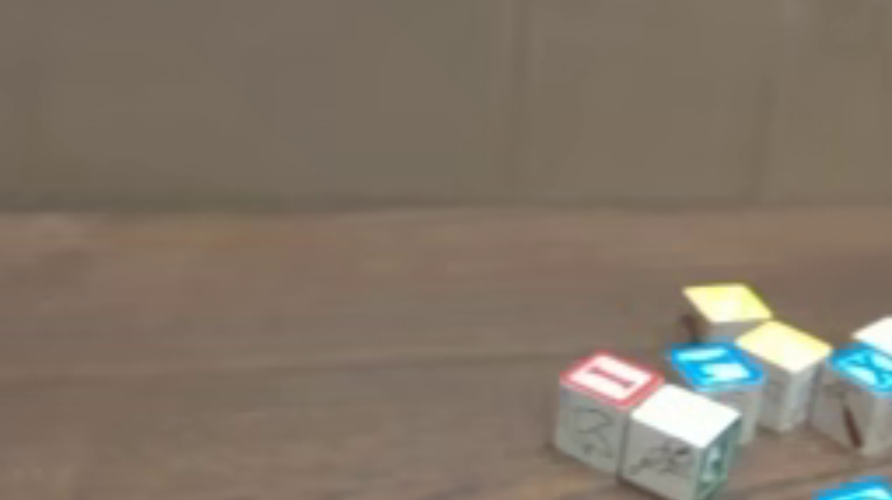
I need to know whether the cream-faced block @ column 680, row 445 is narrow enough for fingers that open to 20 mm. Is it? (Y/N) -> N
Should the cream-faced block @ column 680, row 445 be moved right or left so that it lands in the horizontal middle of the photo? -> left
